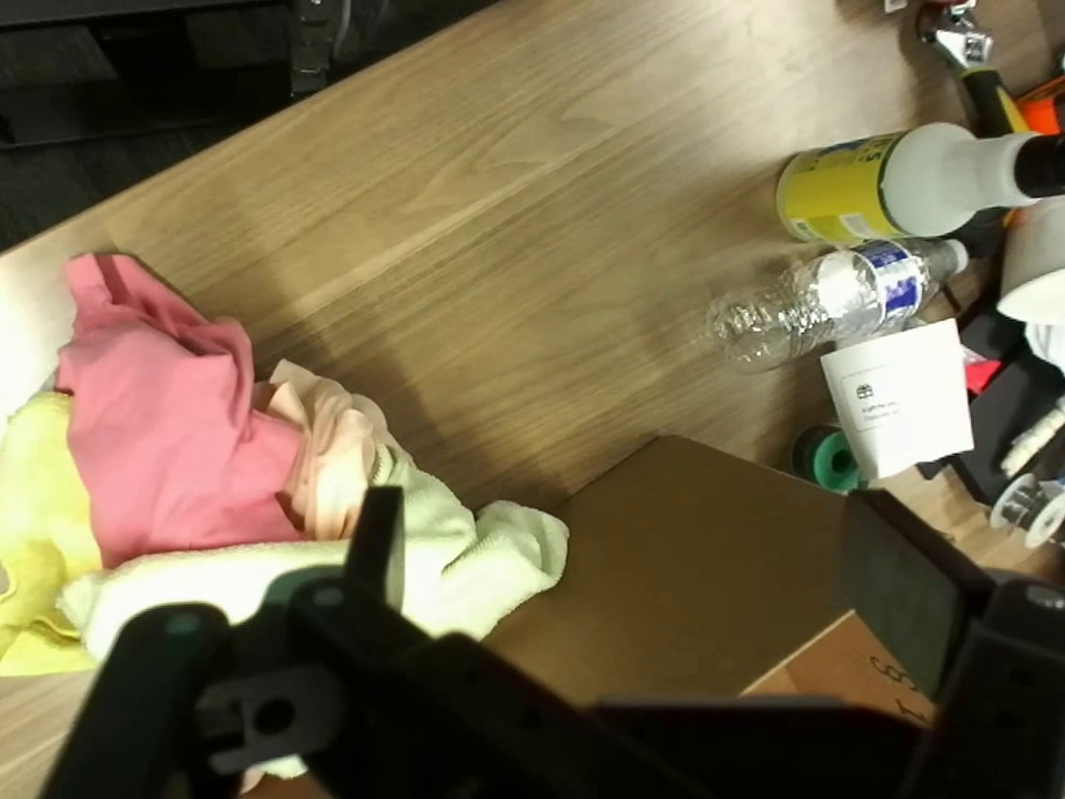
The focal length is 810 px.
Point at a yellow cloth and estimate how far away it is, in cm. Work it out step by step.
Position in the image: (40, 477)
Opposite edges: (37, 675), (54, 391)
Apparent span = √((54 - 37)² + (675 - 391)²) = 285 px
Actual span ≈ 16.1 cm
Depth = focal length · actual span / apparent span = 810 · 16.1 / 285 = 45.8 cm
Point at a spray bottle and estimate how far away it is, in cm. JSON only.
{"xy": [911, 184], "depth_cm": 50.9}
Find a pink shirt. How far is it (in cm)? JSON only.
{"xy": [169, 433], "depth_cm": 40.3}
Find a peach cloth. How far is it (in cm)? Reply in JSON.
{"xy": [336, 445], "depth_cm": 42.3}
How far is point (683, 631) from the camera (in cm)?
43.9
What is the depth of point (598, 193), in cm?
57.7
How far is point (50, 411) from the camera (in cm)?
45.4
